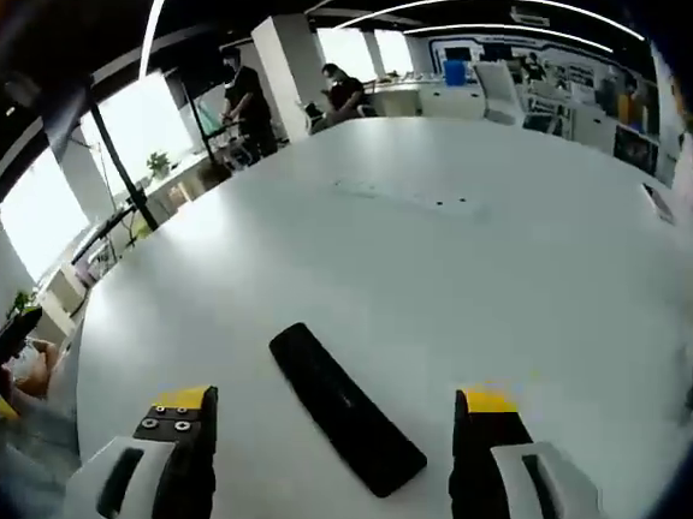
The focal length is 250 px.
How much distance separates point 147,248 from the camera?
0.516 meters

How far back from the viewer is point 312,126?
2.704 meters

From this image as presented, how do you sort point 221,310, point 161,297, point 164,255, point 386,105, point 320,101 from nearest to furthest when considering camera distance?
1. point 221,310
2. point 161,297
3. point 164,255
4. point 386,105
5. point 320,101

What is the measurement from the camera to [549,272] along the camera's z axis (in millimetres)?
194

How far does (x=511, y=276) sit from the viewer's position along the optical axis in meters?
0.205

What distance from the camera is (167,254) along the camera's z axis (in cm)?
43.6

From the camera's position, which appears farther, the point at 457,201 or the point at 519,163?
the point at 519,163

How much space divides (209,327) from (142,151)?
4.014 m

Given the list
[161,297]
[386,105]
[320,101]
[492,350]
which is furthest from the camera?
[320,101]

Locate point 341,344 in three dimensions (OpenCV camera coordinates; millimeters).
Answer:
(-4, 70, 200)

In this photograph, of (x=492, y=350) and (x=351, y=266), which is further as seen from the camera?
(x=351, y=266)

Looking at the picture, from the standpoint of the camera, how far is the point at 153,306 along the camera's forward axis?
1.007 feet

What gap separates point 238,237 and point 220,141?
6.495 ft

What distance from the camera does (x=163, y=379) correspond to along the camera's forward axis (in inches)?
7.88

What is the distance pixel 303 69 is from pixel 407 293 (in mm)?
3960

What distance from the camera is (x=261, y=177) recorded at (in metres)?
0.636

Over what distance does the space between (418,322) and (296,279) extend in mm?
140

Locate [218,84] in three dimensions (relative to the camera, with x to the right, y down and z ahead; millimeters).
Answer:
(-901, -1288, 1340)

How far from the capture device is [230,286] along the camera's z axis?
0.970 feet

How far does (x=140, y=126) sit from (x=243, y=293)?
13.493ft

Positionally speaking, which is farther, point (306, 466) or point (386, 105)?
point (386, 105)

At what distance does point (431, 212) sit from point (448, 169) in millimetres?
145

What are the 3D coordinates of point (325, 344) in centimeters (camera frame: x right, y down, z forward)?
(-1.7, 7.1, 20.4)
